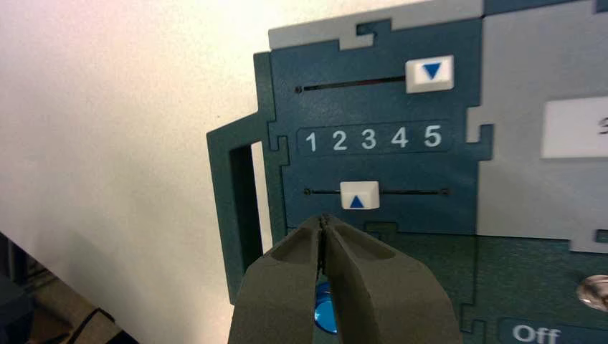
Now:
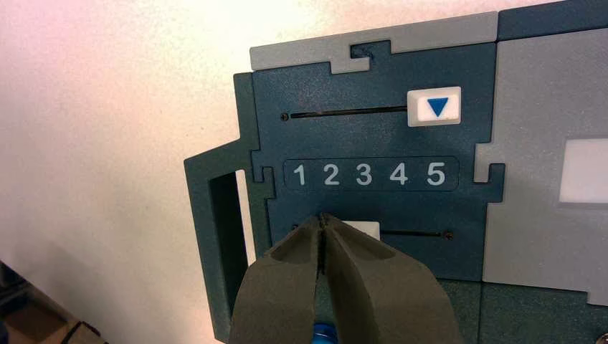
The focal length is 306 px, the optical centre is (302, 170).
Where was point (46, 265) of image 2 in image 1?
[66, 253]
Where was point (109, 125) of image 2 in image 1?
[131, 116]
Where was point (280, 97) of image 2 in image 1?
[295, 72]
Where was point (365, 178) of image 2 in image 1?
[369, 143]
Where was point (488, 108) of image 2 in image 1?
[477, 75]
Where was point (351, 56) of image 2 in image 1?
[357, 33]
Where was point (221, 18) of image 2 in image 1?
[239, 15]
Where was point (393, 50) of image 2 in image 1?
[394, 27]
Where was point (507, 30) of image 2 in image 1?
[492, 6]
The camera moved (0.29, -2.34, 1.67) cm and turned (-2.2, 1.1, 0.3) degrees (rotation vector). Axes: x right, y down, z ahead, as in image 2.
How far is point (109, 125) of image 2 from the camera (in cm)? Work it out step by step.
In image 1: (131, 116)
Lens distortion: small
With the camera's turn undone = (131, 116) rotated by (2.2, -1.1, -0.3) degrees = (122, 104)
Parallax in y = 104 − 125 = -21 px
Pixels from centre = 104 − 170 = -66 px
Depth = (focal length × move down − pixels from centre × move ahead) / parallax = (306 × (-2.34) − (-66) × 1.67) / (-21) = (-716.04 − (-110.22)) / (-21) = -605.82 / (-21) = 28.8 cm
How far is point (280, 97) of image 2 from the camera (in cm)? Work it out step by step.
In image 1: (295, 72)
Lens distortion: small
With the camera's turn undone = (295, 72) rotated by (2.2, -1.1, -0.3) degrees = (288, 59)
Parallax in y = 59 − 97 = -38 px
Pixels from centre = 59 − 170 = -111 px
Depth = (focal length × move down − pixels from centre × move ahead) / parallax = (306 × (-2.34) − (-111) × 1.67) / (-38) = (-716.04 − (-185.37)) / (-38) = -530.67 / (-38) = 14.0 cm
